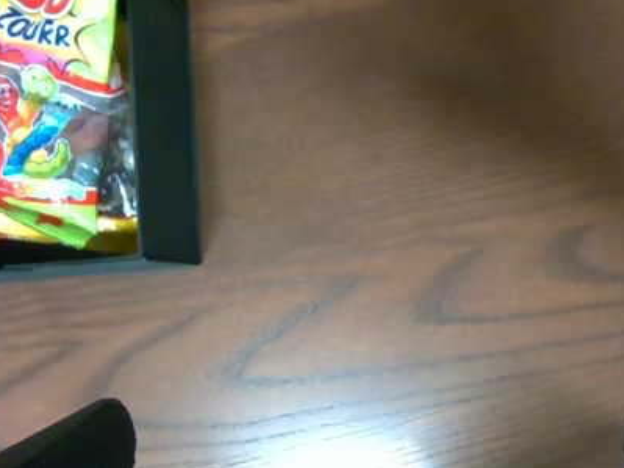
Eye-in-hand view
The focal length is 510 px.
From fingertips to the Haribo bag near (13, 126), what's the distance? 10.8 in.
